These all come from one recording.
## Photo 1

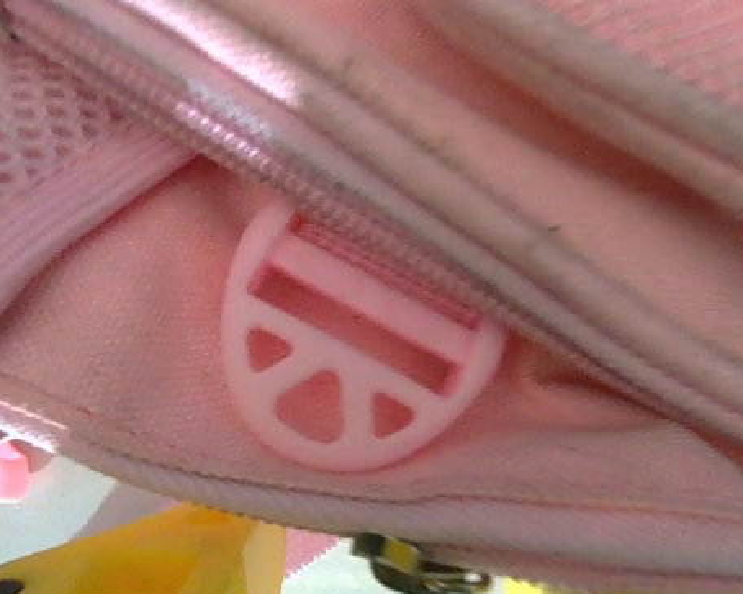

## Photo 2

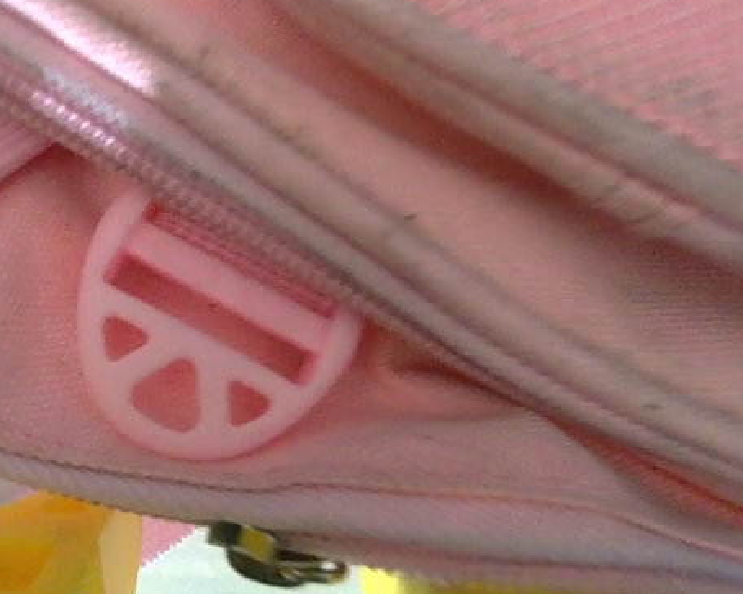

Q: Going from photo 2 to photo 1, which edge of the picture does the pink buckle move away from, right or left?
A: left
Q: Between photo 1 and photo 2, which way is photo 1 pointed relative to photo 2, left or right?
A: left
